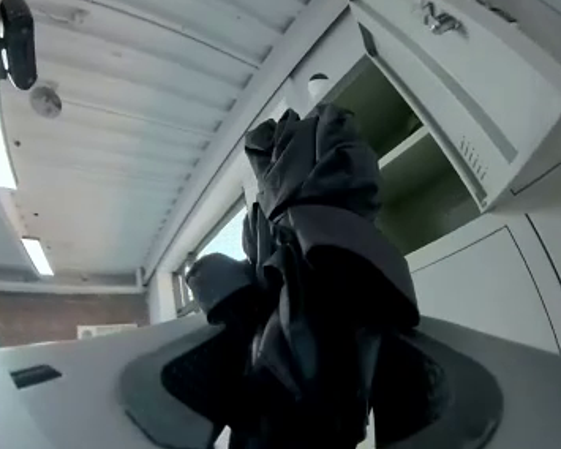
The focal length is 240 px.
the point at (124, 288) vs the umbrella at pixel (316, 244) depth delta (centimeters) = 375.5
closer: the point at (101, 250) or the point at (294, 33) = point at (294, 33)
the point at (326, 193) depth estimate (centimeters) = 11.2
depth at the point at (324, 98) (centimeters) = 53.2
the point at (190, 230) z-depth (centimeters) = 272.6
